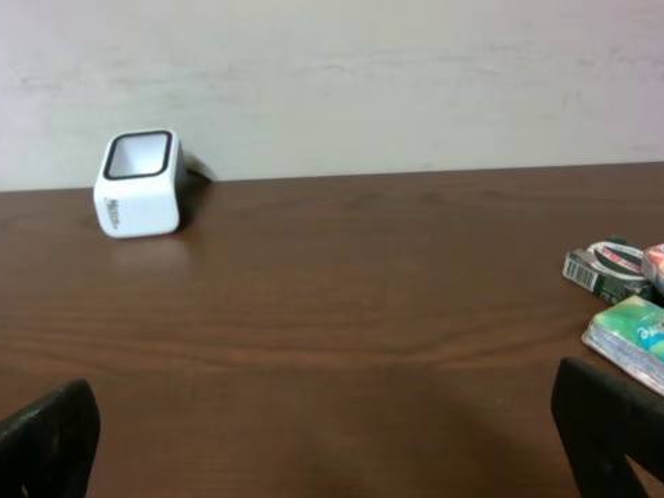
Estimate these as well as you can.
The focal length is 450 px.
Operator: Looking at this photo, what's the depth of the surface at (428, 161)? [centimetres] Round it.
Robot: 60 cm, roughly.
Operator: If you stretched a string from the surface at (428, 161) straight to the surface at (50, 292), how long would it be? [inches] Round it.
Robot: Just about 18 in.
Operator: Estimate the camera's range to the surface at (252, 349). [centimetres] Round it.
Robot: Depth: 34 cm.
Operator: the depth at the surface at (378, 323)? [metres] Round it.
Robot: 0.36 m from the camera.
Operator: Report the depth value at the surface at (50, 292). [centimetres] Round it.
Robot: About 42 cm from the camera.
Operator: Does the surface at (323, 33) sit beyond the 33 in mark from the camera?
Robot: no
